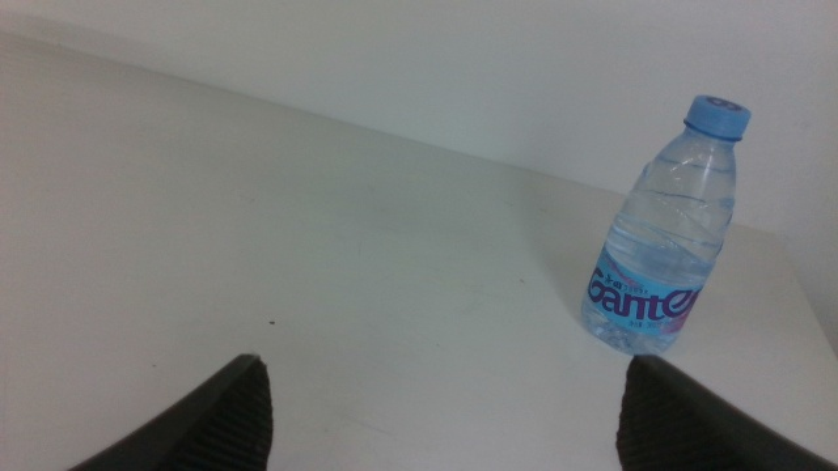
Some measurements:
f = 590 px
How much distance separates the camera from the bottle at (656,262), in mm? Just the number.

355

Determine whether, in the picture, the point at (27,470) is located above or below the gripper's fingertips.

below

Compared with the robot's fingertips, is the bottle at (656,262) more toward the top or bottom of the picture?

top

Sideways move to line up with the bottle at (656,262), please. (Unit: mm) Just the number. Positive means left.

-135

